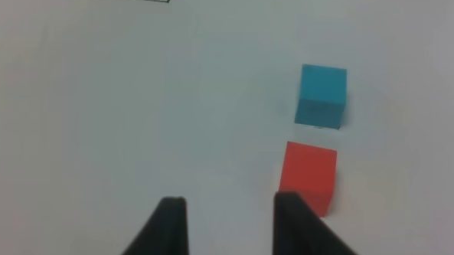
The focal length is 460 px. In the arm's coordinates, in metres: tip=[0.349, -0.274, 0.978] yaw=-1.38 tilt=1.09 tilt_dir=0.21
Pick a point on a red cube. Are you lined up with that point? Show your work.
Red cube: pixel (308, 170)
Where the gripper would land if lowered vertically: below the picture
Offset right in the picture ≈ 0.067 m
Offset up in the picture ≈ 0.134 m
Picture right, in the arm's axes = (cos(yaw), sin(yaw)) = (cos(-1.38), sin(-1.38)) = (0.190, -0.982)
Picture up, in the arm's axes = (-sin(yaw), cos(yaw)) = (0.982, 0.190)
Move = offset right * picture right + offset up * picture up = 0.067 * (0.190, -0.982) + 0.134 * (0.982, 0.190) = (0.144, -0.040) m
Target = tip + move = (0.349, -0.274) + (0.144, -0.040) = (0.493, -0.314) m
Distance to move = sqrt(0.144^2 + (-0.040)^2) = 0.149 m
Lined up (within 0.02 m)? 0.149 >= 0.02, so no
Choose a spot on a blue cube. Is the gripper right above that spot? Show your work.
Blue cube: pixel (324, 83)
Where the gripper would land if lowered vertically: below the picture
Offset right in the picture ≈ 0.093 m
Offset up in the picture ≈ 0.222 m
Picture right, in the arm's axes = (cos(yaw), sin(yaw)) = (cos(-1.38), sin(-1.38)) = (0.190, -0.982)
Picture up, in the arm's axes = (-sin(yaw), cos(yaw)) = (0.982, 0.190)
Move = offset right * picture right + offset up * picture up = 0.093 * (0.190, -0.982) + 0.222 * (0.982, 0.190) = (0.236, -0.049) m
Target = tip + move = (0.349, -0.274) + (0.236, -0.049) = (0.585, -0.323) m
Distance to move = sqrt(0.236^2 + (-0.049)^2) = 0.241 m
Lined up (within 0.02 m)? 0.241 >= 0.02, so no
